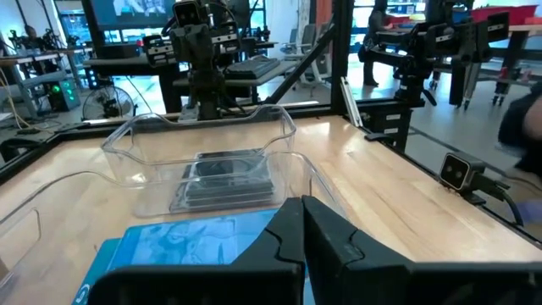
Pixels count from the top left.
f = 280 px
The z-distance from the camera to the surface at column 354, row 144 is 57.4 centimetres.
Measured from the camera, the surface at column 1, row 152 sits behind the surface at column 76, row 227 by 22.9 centimetres.
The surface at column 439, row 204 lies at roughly 36.9 centimetres from the camera.
